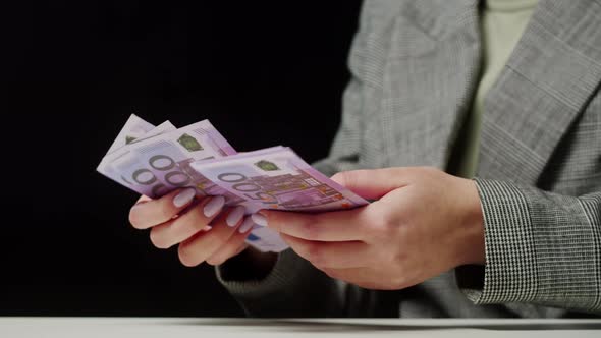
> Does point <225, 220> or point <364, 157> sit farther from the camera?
point <364, 157>
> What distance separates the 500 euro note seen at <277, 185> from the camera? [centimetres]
76.7
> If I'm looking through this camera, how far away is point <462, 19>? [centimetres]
109.4
